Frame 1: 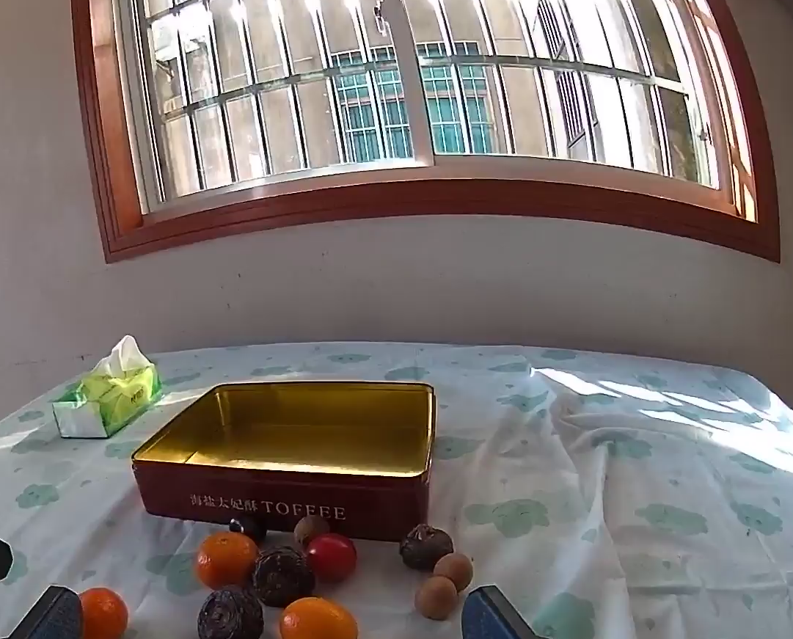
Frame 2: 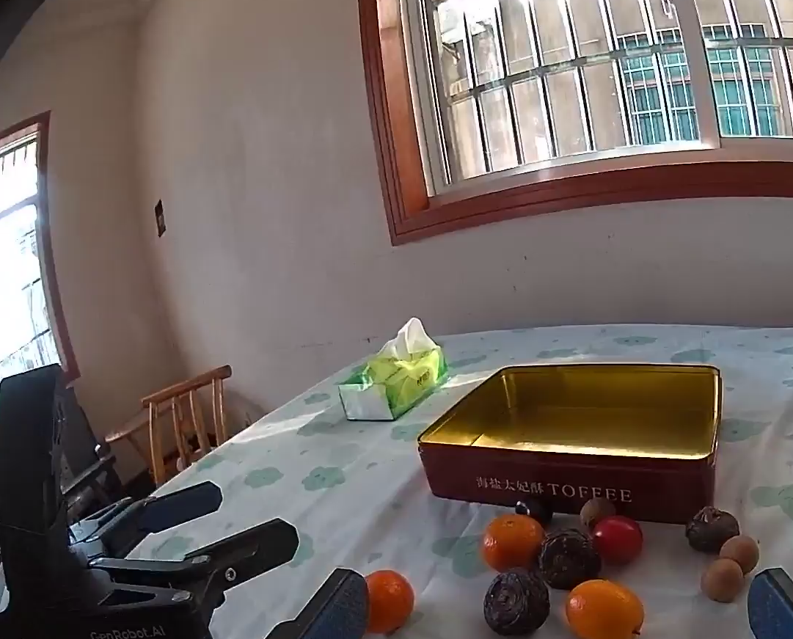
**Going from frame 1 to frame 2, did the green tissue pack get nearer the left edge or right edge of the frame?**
right edge

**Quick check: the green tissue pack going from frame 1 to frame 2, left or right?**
right

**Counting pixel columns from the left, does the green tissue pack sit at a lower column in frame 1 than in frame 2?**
yes

